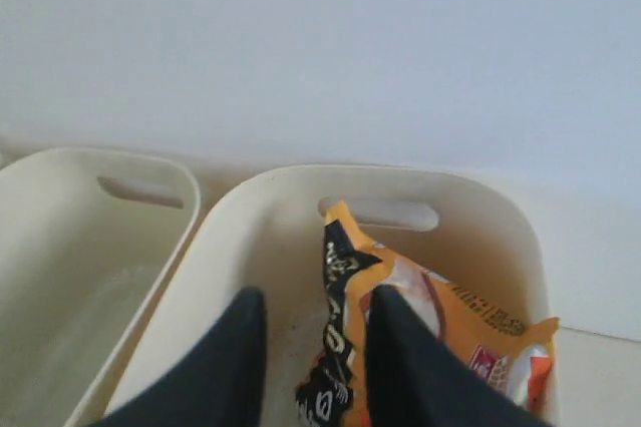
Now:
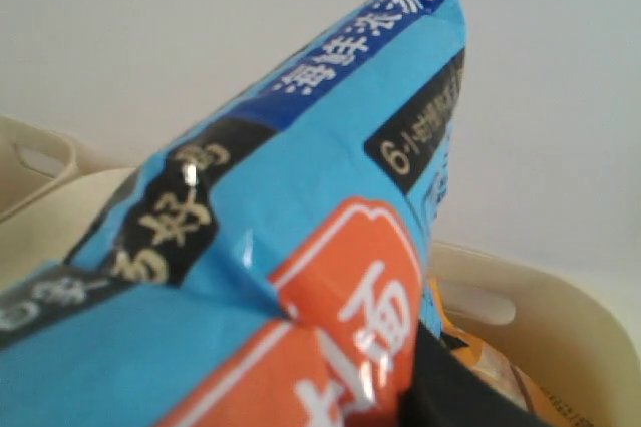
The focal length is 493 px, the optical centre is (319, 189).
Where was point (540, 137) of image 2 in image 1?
[402, 40]
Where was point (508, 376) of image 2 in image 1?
[418, 284]
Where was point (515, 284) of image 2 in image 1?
[429, 190]
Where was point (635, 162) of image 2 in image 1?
[499, 47]
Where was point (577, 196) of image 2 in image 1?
[457, 93]
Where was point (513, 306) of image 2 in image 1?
[434, 212]
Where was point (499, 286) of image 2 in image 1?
[416, 194]
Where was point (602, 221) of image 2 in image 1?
[488, 113]
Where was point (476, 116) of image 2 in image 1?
[336, 30]
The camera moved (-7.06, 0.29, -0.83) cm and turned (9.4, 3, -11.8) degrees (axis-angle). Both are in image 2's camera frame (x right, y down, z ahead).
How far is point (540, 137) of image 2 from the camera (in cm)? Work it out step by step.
Same point in image 1: (402, 40)
Lens distortion: small
Corrected for the turn = (402, 40) rotated by (-9.4, -3, 11.8) degrees = (393, 142)
Parallax in x = 393 - 540 = -147 px
Pixels from centre = 393 - 319 = 74 px
Depth = (focal length × move right - pixels from centre × move ahead) / parallax = (493 × (-7.06) - 74 × (-0.83)) / (-147) = (-3480.58 - (-61.42)) / (-147) = -3419.16 / (-147) = 23.3 cm
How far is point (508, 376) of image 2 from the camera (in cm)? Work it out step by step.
Same point in image 1: (418, 284)
Lens distortion: small
Corrected for the turn = (418, 284) rotated by (-9.4, -3, 11.8) degrees = (365, 386)
Parallax in x = 365 - 508 = -143 px
Pixels from centre = 365 - 319 = 46 px
Depth = (focal length × move right - pixels from centre × move ahead) / parallax = (493 × (-7.06) - 46 × (-0.83)) / (-143) = (-3480.58 - (-38.18)) / (-143) = -3442.4 / (-143) = 24.1 cm
